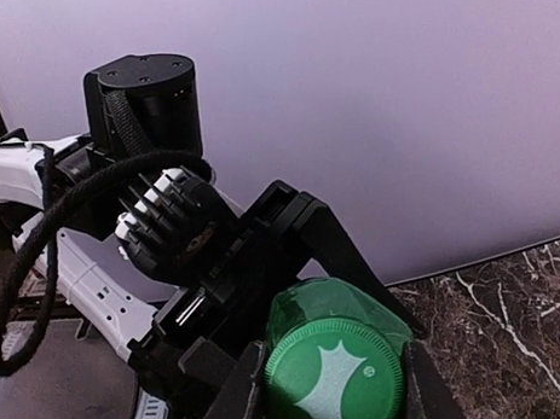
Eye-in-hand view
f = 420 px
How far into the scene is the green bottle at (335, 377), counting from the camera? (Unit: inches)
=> Close to 3.0 inches.
